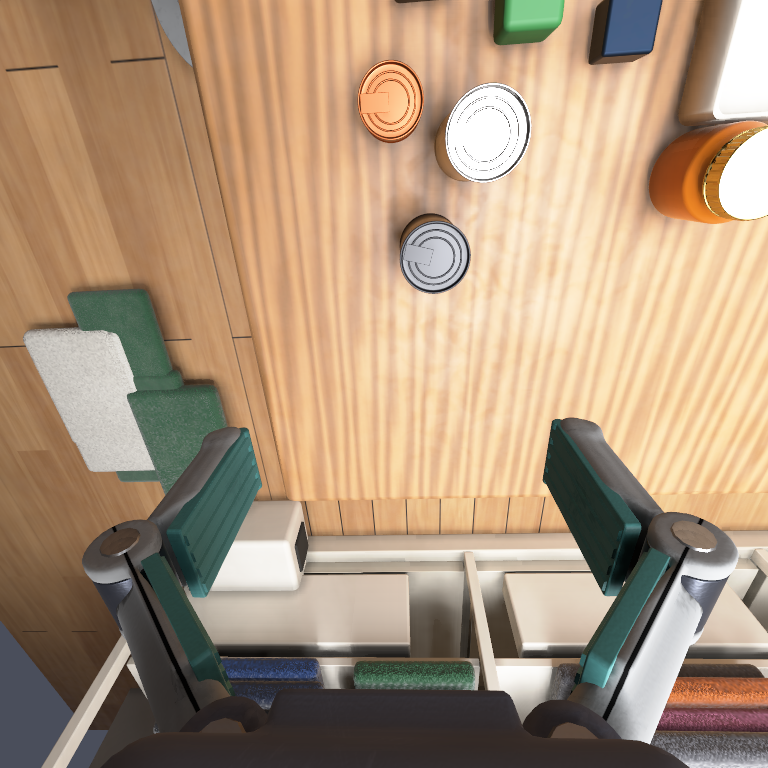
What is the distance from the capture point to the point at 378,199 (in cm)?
40.1

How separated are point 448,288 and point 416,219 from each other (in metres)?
0.087

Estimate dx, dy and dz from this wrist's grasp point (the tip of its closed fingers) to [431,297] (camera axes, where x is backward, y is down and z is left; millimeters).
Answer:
(-310, -119, -48)

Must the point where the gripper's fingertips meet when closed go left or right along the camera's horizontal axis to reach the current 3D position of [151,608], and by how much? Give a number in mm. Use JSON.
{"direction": "left", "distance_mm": 49}

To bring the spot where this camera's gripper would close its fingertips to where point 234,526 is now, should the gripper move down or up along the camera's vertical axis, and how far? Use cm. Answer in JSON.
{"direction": "down", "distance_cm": 1.9}

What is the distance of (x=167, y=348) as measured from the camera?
1275mm

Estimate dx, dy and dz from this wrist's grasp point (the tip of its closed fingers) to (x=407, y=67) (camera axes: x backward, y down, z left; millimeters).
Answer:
(-190, -278, -14)

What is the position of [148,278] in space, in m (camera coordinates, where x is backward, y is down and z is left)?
(-1.174, -0.308, 0.688)

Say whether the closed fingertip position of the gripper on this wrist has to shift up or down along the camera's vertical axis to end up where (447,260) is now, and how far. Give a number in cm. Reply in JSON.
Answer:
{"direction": "up", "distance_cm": 13.1}

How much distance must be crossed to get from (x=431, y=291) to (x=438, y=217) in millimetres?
73

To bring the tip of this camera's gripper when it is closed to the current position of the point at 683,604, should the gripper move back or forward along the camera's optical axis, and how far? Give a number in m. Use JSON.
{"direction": "back", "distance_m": 0.057}

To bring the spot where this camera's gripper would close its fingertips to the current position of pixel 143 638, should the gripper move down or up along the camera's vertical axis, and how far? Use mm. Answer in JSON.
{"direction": "down", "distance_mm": 26}

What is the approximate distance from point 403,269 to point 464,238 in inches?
2.27

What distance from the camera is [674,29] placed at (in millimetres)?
335

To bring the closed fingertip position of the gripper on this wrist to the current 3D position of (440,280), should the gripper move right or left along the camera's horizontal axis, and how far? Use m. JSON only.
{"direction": "right", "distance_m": 0.046}

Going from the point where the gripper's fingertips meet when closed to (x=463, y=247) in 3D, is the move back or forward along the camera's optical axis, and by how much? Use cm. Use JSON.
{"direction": "forward", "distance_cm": 21.3}

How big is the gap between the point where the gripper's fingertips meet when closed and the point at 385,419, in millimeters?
386

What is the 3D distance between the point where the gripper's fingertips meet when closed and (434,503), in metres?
1.478

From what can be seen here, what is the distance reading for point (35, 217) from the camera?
1106 millimetres

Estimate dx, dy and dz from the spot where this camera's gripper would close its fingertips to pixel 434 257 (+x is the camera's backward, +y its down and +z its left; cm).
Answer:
(-21.7, -13.4, -3.9)
